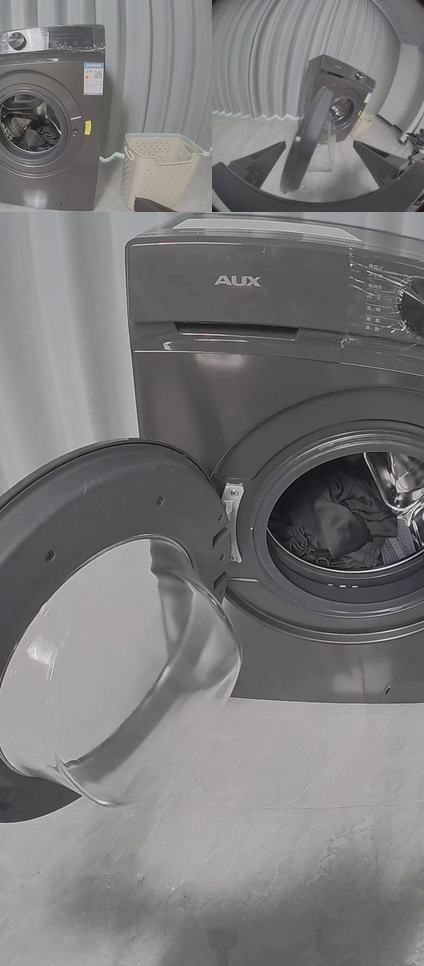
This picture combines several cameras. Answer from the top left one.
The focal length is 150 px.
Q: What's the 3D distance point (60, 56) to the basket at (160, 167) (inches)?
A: 24.3 in.
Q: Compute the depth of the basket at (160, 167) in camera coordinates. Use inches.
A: 26.1 in.
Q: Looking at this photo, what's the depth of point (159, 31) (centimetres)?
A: 107.5 cm.
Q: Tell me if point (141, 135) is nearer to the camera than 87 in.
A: Yes.
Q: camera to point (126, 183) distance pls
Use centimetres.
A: 76.5 cm.
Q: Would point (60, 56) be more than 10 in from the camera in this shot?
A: Yes.
